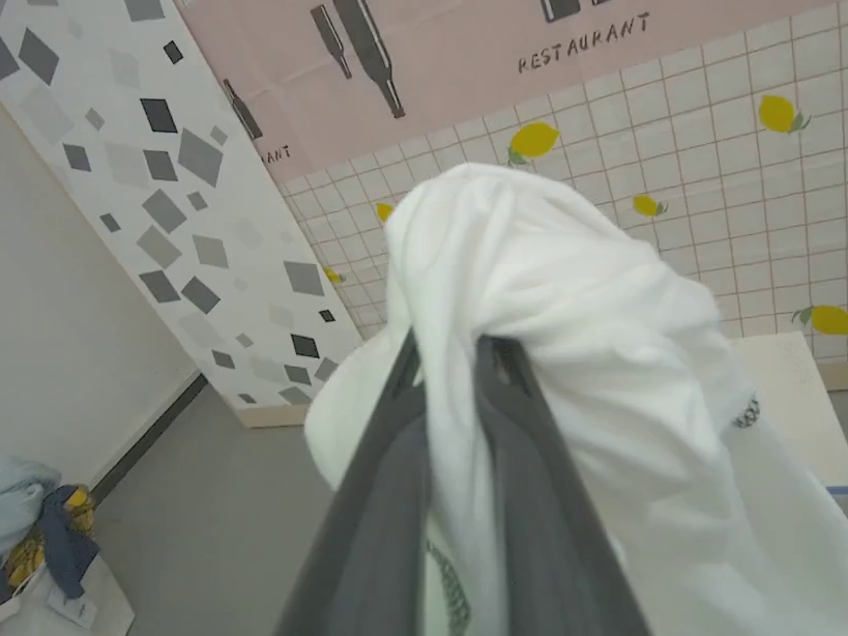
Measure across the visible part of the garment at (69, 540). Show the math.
Real size ≈ 20.1 cm
Endpoints: (59, 489), (80, 597)
Apparent size = sqrt((80 - 59)^2 + (597 - 489)^2) = 110 px
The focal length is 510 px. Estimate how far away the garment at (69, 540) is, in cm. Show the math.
Distance from the camera = focal length * real size / apparent size = 510 * 20.1 / 110 = 93.2 cm
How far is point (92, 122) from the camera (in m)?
0.942
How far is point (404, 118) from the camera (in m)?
0.782
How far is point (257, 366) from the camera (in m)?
1.216
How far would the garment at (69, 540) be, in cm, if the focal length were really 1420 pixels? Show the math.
Distance from the camera = focal length * real size / apparent size = 1420 * 20.1 / 110 = 259.5 cm
